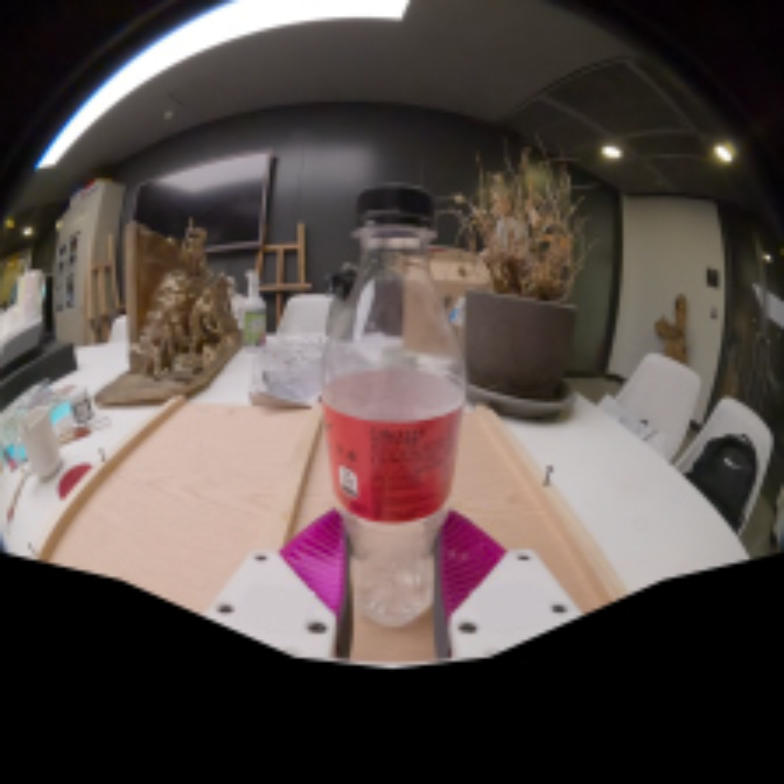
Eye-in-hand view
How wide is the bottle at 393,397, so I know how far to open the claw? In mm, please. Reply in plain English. The true width of the bottle at 393,397 is 43mm.
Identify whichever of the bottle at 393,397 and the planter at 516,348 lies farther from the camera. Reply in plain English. Given the bottle at 393,397 and the planter at 516,348, the farther one from the lens is the planter.
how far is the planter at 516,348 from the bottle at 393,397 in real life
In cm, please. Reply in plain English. Measured in 3D, the distance from the bottle at 393,397 to the planter at 516,348 is 44.0cm.
